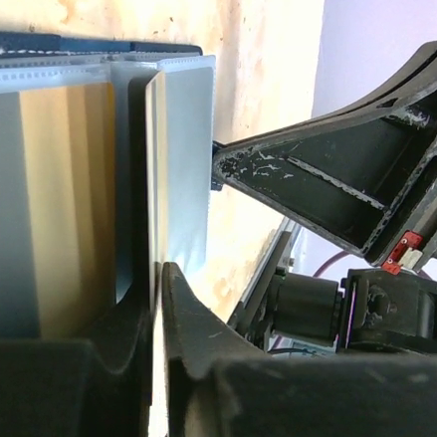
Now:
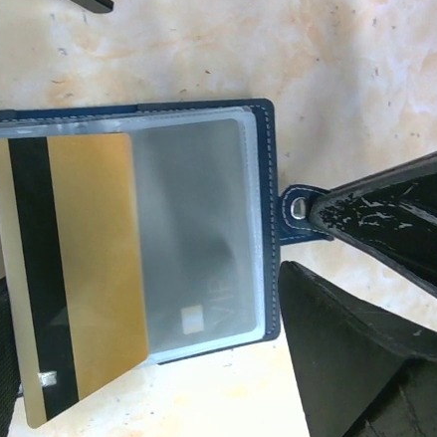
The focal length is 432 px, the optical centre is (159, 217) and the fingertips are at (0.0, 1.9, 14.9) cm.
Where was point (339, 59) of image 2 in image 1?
[229, 44]
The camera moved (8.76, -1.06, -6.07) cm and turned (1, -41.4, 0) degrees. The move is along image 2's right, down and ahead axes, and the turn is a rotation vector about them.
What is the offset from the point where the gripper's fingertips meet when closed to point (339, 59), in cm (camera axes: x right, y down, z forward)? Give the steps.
In image 1: (229, 44)
Lens distortion: small
Corrected for the turn = (229, 44) rotated by (-1, 41.4, 0) degrees = (682, -39)
Shift in x = 682 - 339 = 343 px
Pixels from centre = 682 - 159 = 523 px
Depth = (focal length · move right - pixels from centre · move ahead) / shift = (432 · 8.76 - 523 · (-6.07)) / 343 = (3784.32 - (-3174.61)) / 343 = 6958.93 / 343 = 20.3 cm
Right of the camera ≈ 8.6 cm
Down from the camera ≈ -7.5 cm
From the fingertips = (right, down, depth) - fingertips = (8.6, -7.5, 20.3) - (0.0, 1.9, 14.9) = (8.6, -9.4, 5.4) cm
Between the fingers? no
